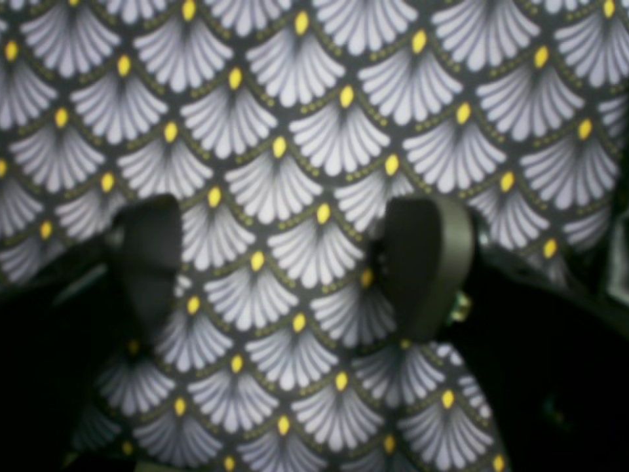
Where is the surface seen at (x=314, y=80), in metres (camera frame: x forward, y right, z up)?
(0.117, 0.000, 0.051)

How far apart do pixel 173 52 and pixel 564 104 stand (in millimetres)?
128

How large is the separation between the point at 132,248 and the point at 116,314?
0.015 metres

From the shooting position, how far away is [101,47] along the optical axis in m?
0.114

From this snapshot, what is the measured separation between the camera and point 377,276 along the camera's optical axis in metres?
0.125

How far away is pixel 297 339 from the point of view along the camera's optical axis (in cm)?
12.7

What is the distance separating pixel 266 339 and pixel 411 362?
0.053 m

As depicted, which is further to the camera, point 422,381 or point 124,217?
point 422,381

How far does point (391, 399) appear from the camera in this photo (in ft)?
0.428

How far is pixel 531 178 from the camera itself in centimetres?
12.3

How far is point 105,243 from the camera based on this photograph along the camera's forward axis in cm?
7.3

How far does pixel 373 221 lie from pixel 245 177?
0.046 m

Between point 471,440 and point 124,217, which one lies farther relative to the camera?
point 471,440

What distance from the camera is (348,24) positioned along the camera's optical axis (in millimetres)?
116

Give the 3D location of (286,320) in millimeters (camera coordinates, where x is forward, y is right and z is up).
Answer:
(126, -10, -30)

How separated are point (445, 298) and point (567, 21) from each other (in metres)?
0.103

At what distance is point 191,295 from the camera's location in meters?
0.123

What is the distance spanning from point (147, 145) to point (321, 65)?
0.064 m

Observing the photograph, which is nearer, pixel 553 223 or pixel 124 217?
pixel 124 217

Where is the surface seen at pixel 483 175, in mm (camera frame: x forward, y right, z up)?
(122, 55, 20)

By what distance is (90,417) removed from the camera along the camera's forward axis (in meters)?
0.126
